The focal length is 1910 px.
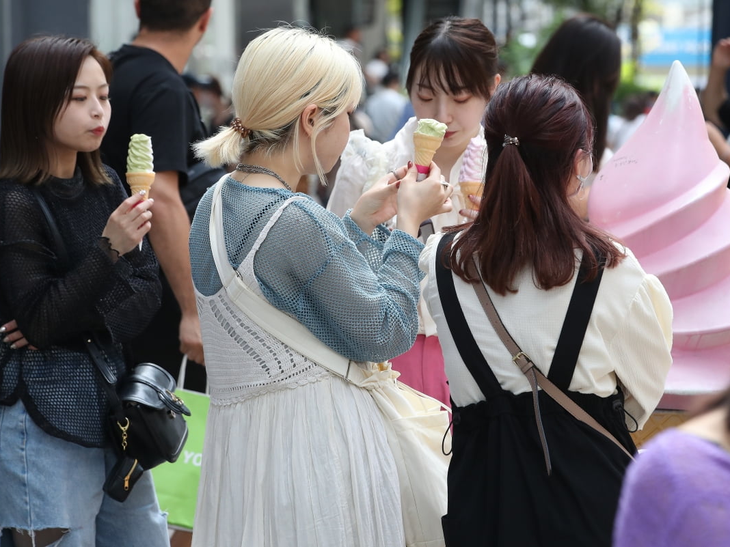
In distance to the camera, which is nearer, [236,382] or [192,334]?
[236,382]

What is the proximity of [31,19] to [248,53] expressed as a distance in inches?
280

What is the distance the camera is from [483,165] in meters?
5.78

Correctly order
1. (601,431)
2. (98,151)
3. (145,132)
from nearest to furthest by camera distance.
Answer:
(601,431) < (98,151) < (145,132)

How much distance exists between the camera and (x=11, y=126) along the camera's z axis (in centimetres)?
567

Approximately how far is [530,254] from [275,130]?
0.82m

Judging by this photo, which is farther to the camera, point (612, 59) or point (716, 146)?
point (716, 146)

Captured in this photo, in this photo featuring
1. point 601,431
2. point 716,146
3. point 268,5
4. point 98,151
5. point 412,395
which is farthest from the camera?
point 268,5

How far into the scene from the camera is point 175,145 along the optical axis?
728cm

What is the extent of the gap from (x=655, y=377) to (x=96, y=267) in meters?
1.72

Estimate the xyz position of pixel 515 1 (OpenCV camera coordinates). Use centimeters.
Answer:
(475, -860, 6009)

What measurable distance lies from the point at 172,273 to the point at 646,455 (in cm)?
487

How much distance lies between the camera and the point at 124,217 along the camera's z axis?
17.8 ft

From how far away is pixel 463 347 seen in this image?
4550mm

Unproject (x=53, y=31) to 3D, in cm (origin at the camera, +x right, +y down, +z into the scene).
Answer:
(-189, -147, 1157)

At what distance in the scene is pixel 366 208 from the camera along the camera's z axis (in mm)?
5113

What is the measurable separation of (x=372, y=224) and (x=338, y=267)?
0.58 metres

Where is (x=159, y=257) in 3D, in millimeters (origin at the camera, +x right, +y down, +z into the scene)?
(-791, -61, 7341)

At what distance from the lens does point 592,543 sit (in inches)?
167

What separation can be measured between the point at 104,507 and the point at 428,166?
1.58m

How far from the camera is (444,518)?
4617 mm

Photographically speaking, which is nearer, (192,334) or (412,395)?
(412,395)

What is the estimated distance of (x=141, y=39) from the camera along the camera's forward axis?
26.1ft
